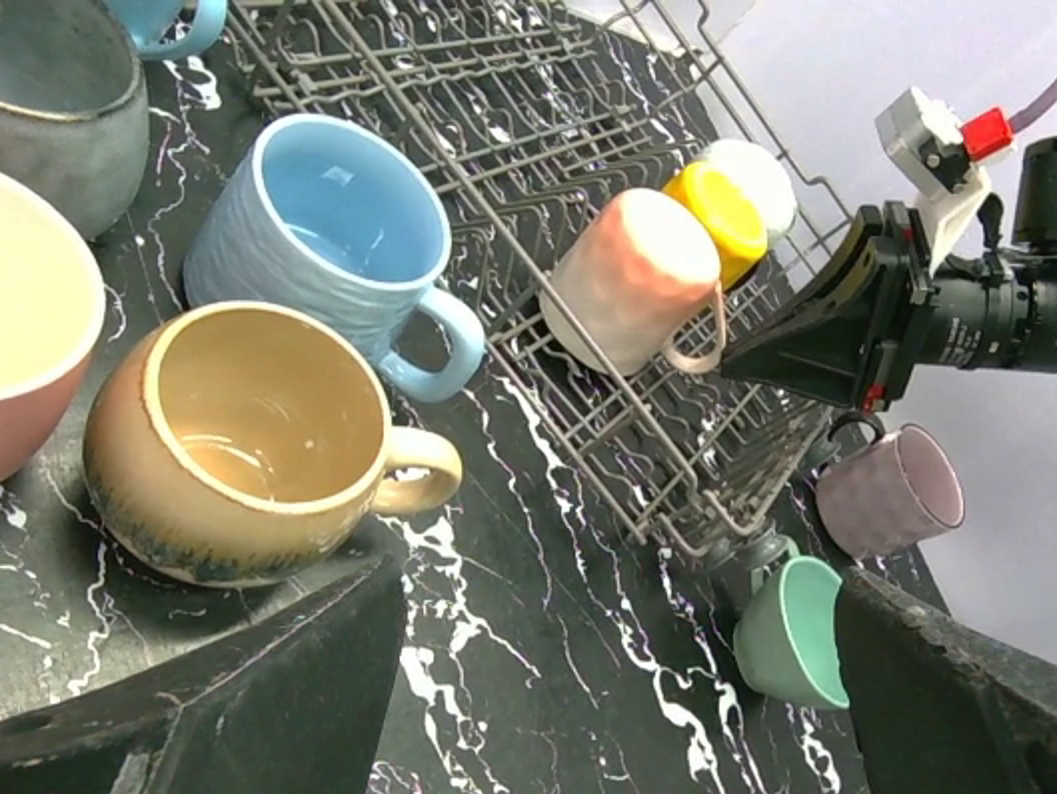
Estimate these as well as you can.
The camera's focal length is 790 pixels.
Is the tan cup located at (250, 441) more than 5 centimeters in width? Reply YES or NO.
YES.
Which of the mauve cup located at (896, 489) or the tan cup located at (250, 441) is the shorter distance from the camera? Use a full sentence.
Of the two, the mauve cup located at (896, 489) and the tan cup located at (250, 441), the one nearest the camera is the tan cup.
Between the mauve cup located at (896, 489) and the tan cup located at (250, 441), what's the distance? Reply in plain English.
Straight-line distance, the mauve cup located at (896, 489) to the tan cup located at (250, 441): 44.7 centimeters.
